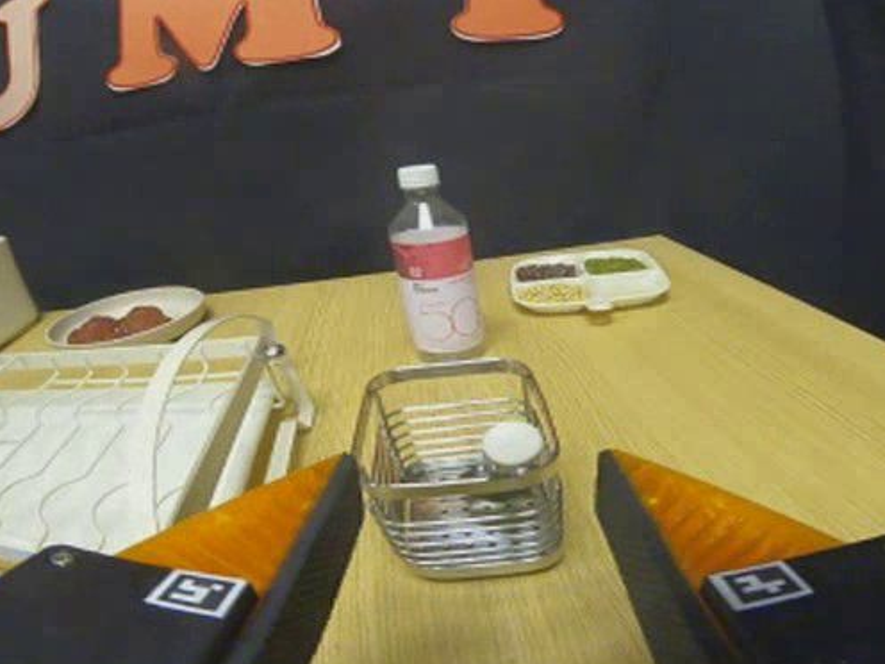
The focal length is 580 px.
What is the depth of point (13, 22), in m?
0.642
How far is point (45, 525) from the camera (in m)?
0.249
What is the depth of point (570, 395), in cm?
39.7
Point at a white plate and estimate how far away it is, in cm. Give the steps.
Location: (605, 291)
Edge pixels: (509, 289), (665, 274)
Size in the image = sqrt((665 - 509)**2 + (289 - 274)**2) = 157 px
True size ~ 16.0 cm
Depth = focal length * true size / size in the image = 580 * 16.0 / 157 = 59.1 cm
